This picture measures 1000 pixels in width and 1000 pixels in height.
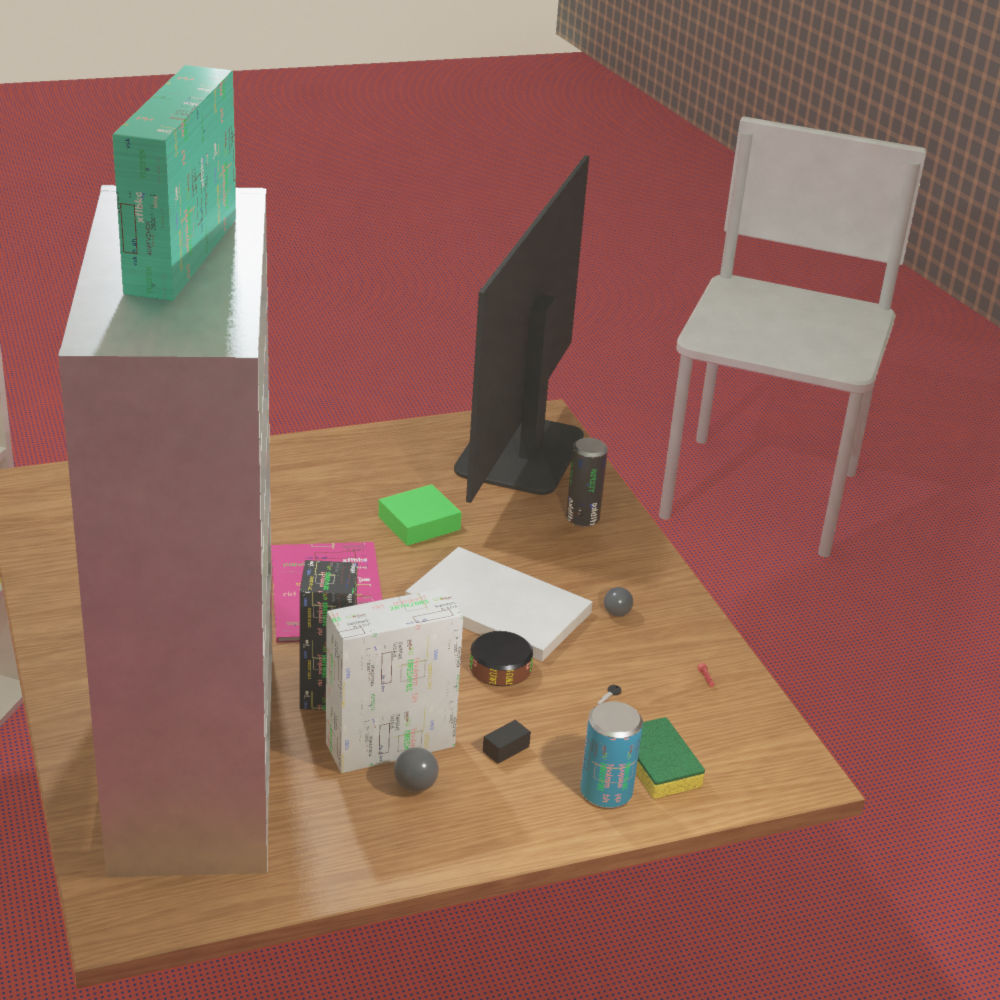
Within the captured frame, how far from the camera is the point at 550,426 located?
9.261ft

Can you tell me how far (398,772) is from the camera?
2.05 meters

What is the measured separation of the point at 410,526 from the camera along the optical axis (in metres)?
2.50

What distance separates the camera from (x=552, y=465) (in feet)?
8.92

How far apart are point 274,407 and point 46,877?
1660 mm

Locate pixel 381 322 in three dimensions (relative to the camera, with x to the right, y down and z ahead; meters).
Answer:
(-0.333, -0.498, 4.709)

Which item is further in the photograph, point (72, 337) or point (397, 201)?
point (397, 201)

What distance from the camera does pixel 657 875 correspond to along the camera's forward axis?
2.98m

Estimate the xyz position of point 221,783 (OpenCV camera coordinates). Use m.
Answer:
(-0.309, 0.314, 1.861)

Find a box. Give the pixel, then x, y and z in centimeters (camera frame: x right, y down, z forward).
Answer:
[506,600], at (0.9, 14.3, 238.2)

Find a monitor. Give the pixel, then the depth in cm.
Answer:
[526,352], 263.0 cm

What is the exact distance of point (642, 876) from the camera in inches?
117.20

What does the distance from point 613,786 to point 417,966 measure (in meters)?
0.89

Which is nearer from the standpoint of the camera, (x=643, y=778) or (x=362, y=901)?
(x=362, y=901)

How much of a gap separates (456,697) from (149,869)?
42.8 cm

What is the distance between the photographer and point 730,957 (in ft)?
9.29

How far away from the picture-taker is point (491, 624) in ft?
7.66

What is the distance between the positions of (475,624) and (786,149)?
189.2cm
